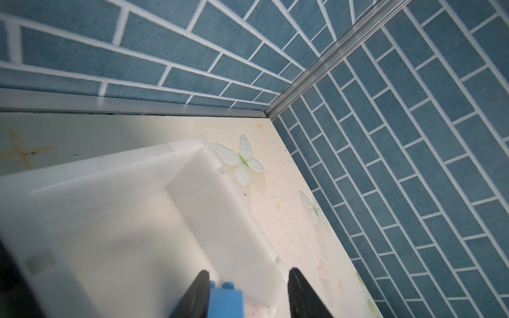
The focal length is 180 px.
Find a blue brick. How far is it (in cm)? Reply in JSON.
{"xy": [53, 52], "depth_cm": 15.1}
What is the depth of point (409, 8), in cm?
36.4
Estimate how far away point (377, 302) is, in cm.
51.2
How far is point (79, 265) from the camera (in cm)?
12.1
